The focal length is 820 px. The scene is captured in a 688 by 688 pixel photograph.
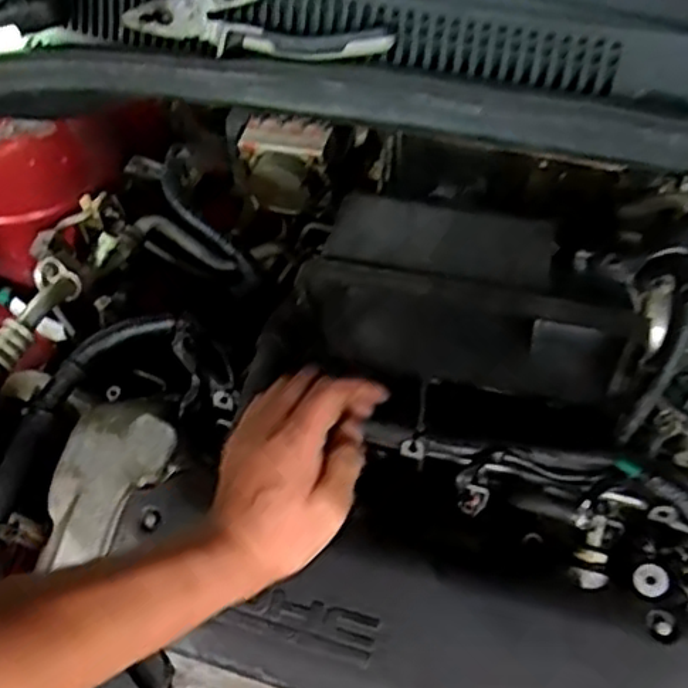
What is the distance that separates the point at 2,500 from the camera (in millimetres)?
607

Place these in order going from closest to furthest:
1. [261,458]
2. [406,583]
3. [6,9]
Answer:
1. [261,458]
2. [406,583]
3. [6,9]

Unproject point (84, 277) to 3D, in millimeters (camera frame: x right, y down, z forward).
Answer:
(-220, -57, 692)

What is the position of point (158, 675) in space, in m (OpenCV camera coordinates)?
(-0.127, 0.228, 0.556)

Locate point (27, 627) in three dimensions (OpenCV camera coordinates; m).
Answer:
(-0.148, 0.133, 0.378)

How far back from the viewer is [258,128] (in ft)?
2.649

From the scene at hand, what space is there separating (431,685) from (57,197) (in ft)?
1.751

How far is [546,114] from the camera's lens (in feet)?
1.653

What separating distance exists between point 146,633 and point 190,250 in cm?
47.5

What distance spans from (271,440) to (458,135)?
0.751 feet

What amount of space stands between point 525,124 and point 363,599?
31.5cm

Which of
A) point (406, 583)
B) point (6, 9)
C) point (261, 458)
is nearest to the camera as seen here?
point (261, 458)

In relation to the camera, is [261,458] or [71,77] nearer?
[261,458]

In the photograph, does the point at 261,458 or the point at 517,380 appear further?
the point at 517,380

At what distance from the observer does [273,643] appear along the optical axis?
528 millimetres

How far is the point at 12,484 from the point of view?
2.009 feet

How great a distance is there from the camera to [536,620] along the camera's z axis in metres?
0.511

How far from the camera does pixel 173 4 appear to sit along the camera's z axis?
1.835 feet

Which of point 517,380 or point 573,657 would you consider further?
point 517,380

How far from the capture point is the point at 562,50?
505 millimetres

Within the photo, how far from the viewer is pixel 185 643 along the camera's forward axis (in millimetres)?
542

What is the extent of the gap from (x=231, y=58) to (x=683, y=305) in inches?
13.51

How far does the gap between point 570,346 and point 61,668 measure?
1.346ft
